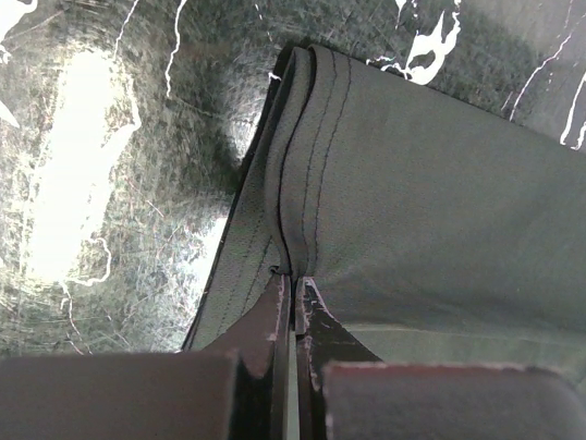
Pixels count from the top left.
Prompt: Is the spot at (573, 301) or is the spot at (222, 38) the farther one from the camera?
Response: The spot at (573, 301).

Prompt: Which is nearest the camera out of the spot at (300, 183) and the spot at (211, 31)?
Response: The spot at (211, 31).

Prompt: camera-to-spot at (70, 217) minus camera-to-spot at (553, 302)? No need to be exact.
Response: -9 cm.

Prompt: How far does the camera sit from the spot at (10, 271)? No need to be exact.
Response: 16 cm.

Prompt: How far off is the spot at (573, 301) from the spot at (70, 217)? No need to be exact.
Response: 27 cm.

